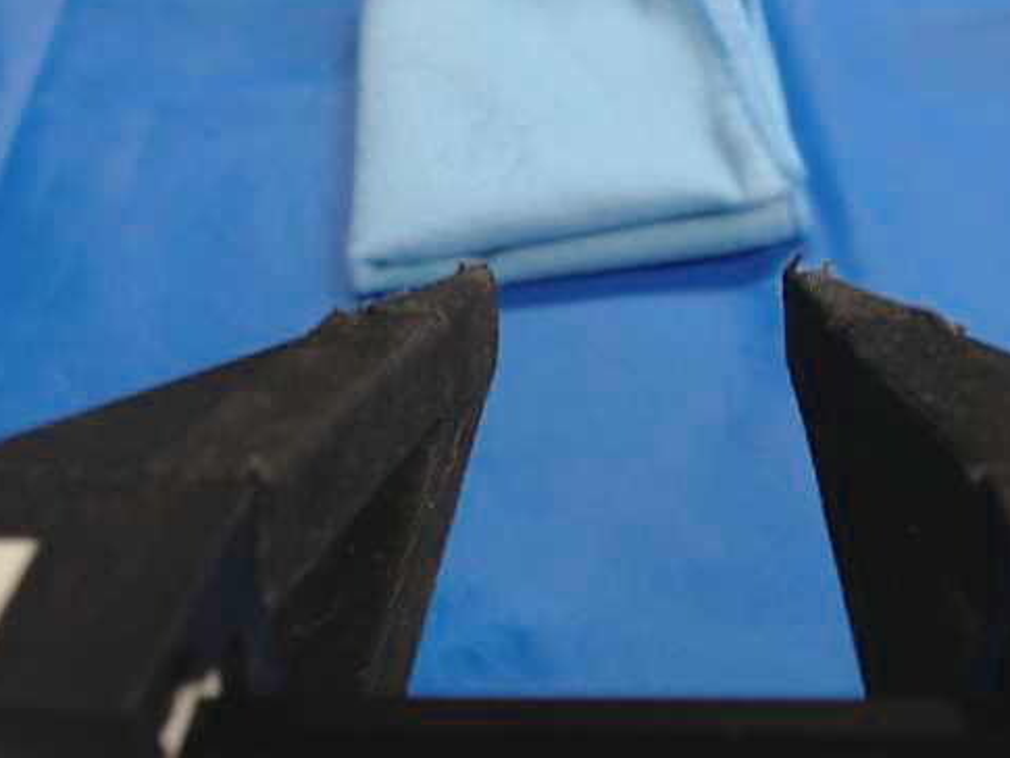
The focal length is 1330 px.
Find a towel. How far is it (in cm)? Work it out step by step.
Pixel: (559, 123)
Opposite edges: (356, 128), (784, 95)
Span in the image = sqrt((784 - 356)^2 + (128 - 95)^2) = 429 px
Physical span: about 14.8 cm
Distance = focal length * physical span / span in the image = 1330 * 14.8 / 429 = 45.9 cm
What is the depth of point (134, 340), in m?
0.409
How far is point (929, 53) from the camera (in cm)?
48.7
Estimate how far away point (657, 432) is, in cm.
37.8
